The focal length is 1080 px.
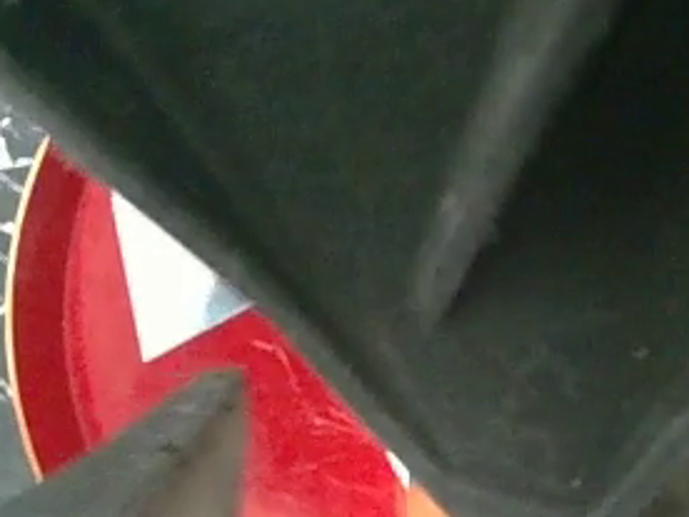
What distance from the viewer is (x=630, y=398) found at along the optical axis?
79mm

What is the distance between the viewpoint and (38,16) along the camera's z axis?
2.70 inches

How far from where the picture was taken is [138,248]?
419 millimetres

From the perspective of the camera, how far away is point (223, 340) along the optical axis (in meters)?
0.413

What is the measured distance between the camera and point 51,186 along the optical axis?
1.372ft

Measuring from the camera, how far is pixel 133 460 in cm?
10.9

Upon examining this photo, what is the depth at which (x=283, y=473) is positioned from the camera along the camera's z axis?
0.411m

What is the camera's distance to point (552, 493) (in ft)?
0.294

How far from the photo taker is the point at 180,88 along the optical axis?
0.240ft
